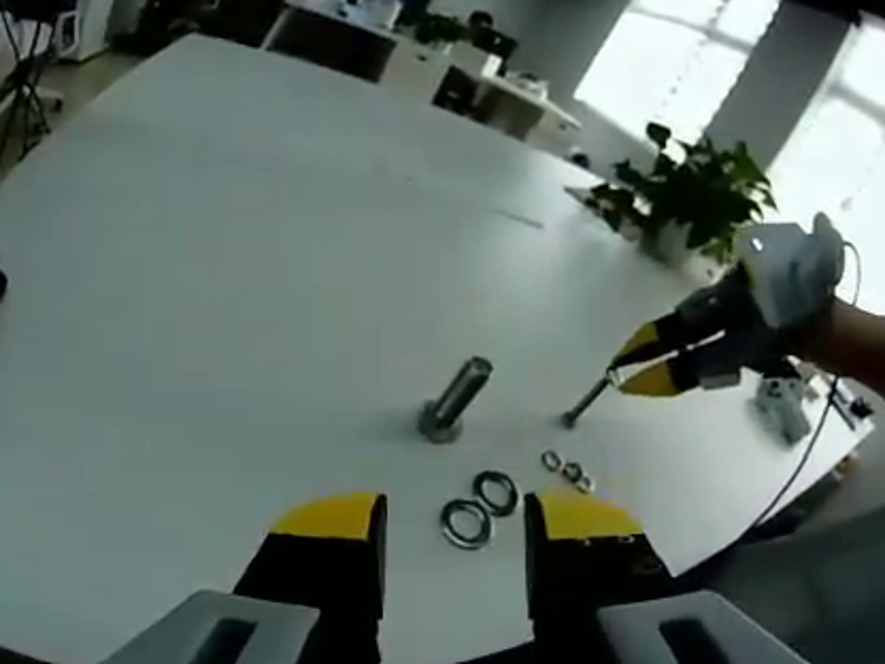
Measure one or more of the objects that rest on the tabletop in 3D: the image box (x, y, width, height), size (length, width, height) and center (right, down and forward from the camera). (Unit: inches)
large metal bolt: [417, 355, 77, 88], [1.1, 0.6, 2.6], [0.3, 1.9, 11.7] in

